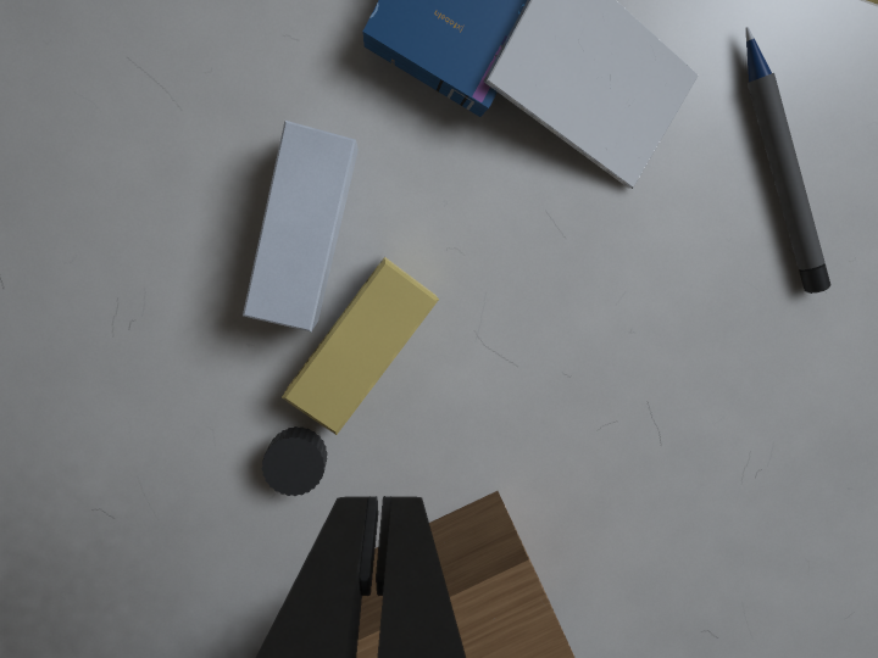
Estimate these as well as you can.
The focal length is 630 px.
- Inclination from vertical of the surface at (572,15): 74°
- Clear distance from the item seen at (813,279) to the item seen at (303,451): 228 millimetres
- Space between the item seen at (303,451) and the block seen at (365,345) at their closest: 10 millimetres
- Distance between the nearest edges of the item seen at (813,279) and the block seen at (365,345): 158 millimetres
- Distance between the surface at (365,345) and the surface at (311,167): 73 millimetres
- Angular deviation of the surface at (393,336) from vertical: 90°
